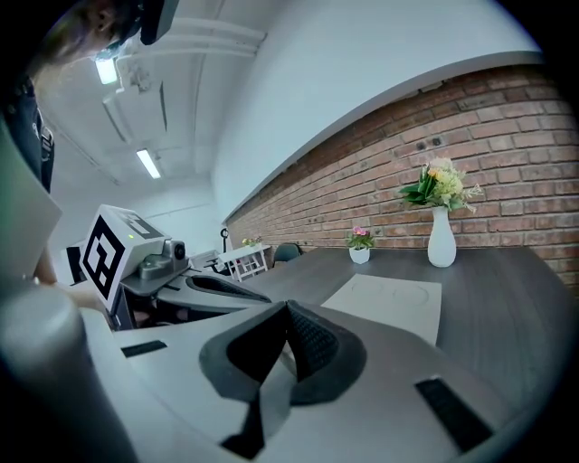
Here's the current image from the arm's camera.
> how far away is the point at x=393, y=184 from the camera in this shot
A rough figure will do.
0.52 m from the camera.
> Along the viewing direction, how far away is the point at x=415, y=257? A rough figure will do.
The depth is 0.44 m.
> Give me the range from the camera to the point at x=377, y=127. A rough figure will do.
Estimated at 0.49 m.
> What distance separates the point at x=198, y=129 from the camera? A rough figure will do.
Maybe 1.97 m.
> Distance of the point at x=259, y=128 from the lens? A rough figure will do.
1.06 m from the camera.
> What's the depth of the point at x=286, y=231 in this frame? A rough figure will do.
It's about 1.35 m away.
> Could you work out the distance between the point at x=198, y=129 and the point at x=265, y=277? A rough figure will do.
It comes to 3.05 m.
